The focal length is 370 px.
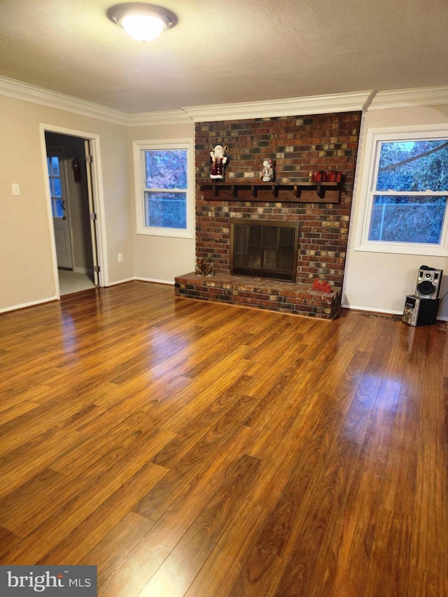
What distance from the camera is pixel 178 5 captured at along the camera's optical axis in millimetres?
2266

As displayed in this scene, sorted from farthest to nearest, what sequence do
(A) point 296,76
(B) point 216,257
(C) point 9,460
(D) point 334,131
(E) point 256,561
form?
(B) point 216,257 → (D) point 334,131 → (A) point 296,76 → (C) point 9,460 → (E) point 256,561

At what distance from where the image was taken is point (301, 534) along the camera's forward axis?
4.80ft

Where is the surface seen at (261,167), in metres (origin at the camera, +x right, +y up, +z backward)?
(0.48, 1.69, -4.73)

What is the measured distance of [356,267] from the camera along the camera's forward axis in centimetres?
451

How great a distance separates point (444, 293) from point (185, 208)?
11.7ft

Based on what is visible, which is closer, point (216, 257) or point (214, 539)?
point (214, 539)

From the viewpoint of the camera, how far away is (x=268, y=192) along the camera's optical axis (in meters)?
4.72

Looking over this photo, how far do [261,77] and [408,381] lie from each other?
3032 mm

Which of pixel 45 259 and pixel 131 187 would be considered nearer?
pixel 45 259

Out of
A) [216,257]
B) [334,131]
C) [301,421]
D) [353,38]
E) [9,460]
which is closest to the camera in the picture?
[9,460]

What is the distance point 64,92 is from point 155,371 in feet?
11.4

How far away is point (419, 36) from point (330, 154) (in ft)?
5.74

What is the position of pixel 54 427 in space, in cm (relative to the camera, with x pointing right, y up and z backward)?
(-97, -74, -211)

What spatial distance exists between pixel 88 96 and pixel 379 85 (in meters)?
3.26

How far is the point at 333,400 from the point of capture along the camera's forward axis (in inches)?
97.2

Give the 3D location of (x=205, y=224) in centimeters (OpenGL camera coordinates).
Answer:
(-27, 106, -526)

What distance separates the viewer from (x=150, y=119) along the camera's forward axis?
17.3 ft

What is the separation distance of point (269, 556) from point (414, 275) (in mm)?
3698

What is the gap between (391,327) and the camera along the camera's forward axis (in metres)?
3.92

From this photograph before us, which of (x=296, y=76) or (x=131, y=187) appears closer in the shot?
(x=296, y=76)

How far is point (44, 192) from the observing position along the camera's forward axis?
14.4ft

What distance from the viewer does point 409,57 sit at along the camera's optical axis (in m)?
2.96
